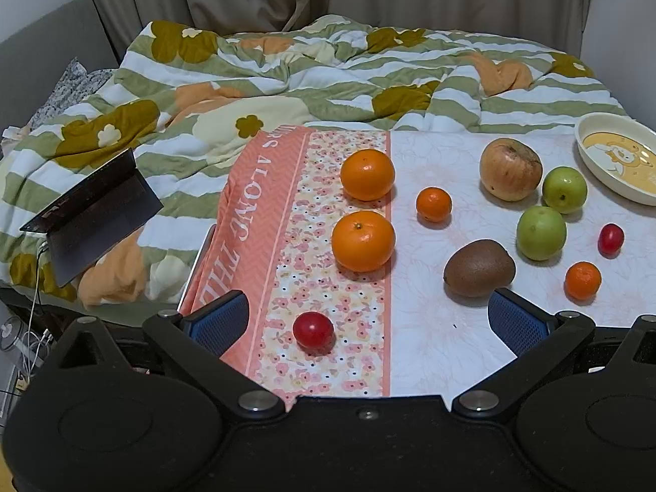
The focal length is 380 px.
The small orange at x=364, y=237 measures 6 centimetres across.
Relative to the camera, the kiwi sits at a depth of 30 centimetres.
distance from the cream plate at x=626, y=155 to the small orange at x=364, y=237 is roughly 43 centimetres
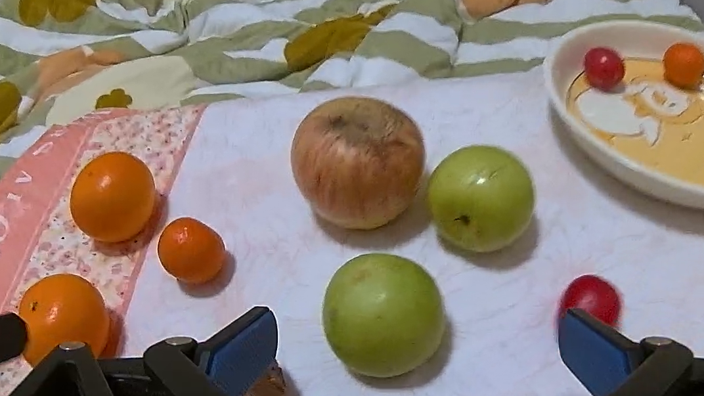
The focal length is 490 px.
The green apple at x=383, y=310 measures 5 centimetres across.
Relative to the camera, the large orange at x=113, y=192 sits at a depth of 25 centimetres.
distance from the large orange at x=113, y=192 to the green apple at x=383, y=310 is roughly 18 centimetres
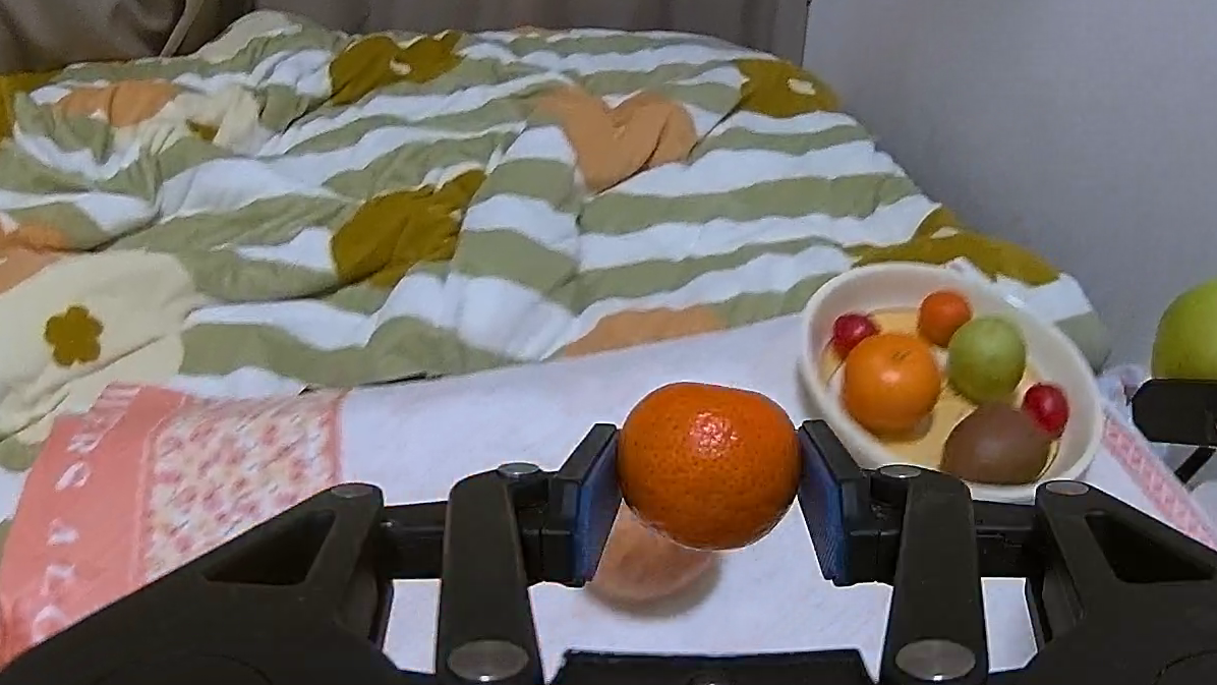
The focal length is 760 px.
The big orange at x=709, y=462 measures 3 centimetres across.
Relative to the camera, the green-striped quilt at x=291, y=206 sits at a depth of 77 centimetres.
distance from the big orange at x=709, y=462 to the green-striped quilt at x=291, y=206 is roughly 80 centimetres
